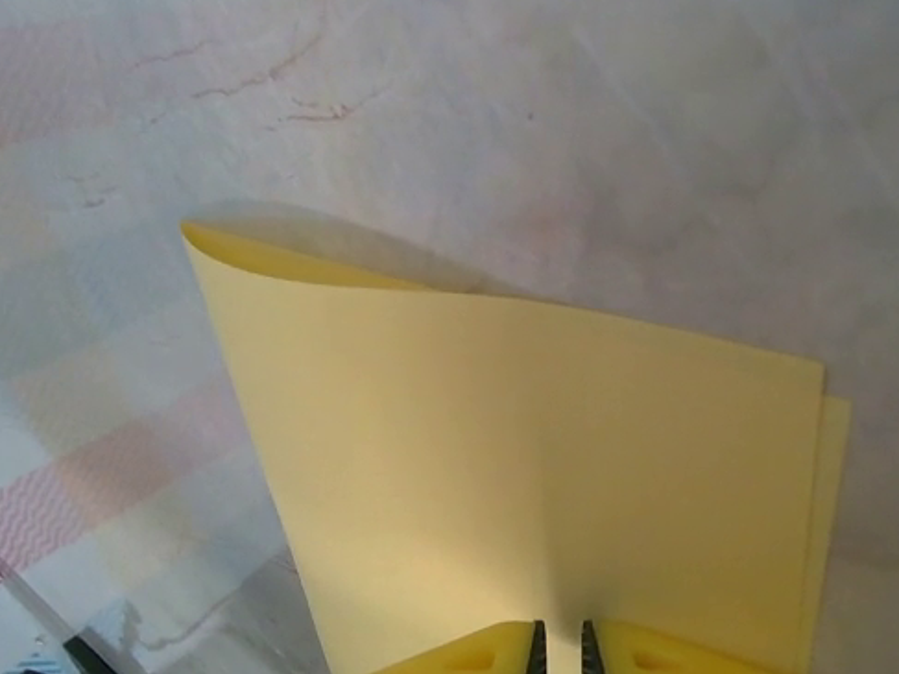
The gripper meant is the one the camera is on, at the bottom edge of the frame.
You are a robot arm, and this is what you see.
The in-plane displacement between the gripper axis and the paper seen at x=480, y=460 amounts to 10 millimeters left and 26 millimeters up.
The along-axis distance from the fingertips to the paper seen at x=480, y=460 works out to 7 millimeters.
